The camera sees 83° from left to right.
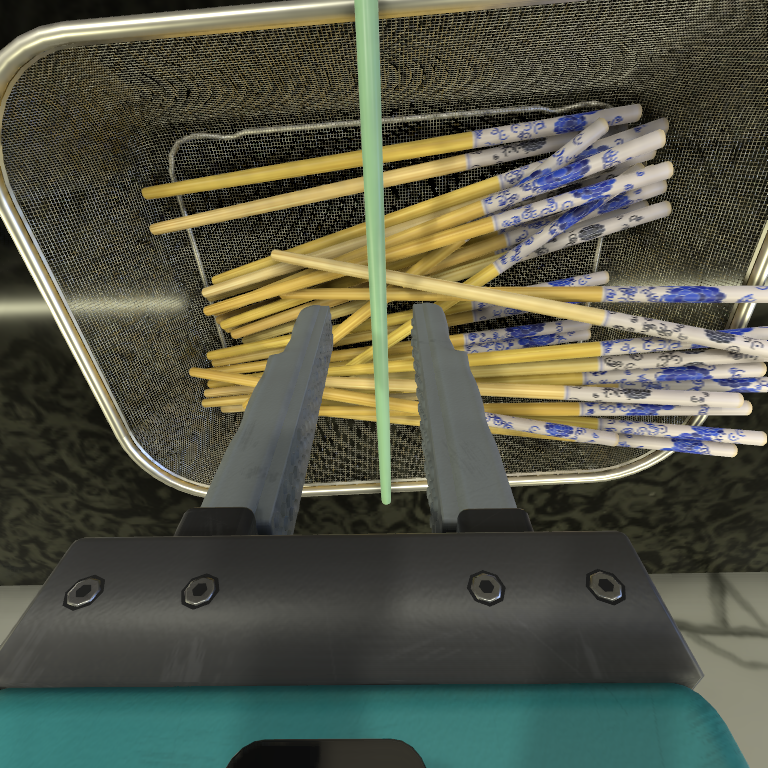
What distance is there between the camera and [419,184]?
0.797ft

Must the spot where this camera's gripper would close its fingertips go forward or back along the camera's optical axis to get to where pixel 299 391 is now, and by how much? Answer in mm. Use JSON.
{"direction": "back", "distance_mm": 53}

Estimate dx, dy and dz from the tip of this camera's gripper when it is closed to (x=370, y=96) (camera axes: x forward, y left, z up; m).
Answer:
(-0.012, 0.000, 0.079)

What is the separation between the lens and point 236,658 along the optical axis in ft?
0.162

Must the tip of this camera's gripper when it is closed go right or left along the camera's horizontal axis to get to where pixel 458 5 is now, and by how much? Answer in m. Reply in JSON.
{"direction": "right", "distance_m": 0.030}

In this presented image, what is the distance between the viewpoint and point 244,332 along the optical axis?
0.908 feet

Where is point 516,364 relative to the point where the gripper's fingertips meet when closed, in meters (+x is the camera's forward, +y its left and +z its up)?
(0.076, -0.079, -0.012)

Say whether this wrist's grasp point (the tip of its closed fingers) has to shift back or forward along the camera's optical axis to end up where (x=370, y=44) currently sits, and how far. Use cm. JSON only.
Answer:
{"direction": "back", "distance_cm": 2.0}

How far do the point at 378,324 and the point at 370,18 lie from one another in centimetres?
11.0

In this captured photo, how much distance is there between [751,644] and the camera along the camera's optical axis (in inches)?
15.63

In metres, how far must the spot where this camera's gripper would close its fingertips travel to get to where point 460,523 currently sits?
0.104

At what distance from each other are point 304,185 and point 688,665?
26.5 centimetres

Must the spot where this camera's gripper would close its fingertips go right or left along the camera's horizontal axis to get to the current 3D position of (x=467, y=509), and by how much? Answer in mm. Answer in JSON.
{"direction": "right", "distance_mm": 19}

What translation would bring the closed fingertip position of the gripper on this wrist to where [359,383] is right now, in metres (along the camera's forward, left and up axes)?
(0.094, 0.010, -0.022)

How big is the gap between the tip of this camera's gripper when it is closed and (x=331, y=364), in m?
0.132

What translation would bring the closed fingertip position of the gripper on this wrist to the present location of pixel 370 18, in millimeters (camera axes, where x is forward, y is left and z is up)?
(-24, 0, 97)

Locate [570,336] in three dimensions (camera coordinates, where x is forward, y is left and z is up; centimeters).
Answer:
(28.6, -12.3, 3.1)

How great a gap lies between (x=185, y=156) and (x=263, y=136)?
4.5 centimetres

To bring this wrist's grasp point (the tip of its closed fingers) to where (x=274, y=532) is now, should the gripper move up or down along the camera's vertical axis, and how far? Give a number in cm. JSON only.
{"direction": "down", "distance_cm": 5.0}

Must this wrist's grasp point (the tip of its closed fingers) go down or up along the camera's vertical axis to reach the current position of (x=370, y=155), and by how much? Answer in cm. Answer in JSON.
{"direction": "up", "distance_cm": 6.4}
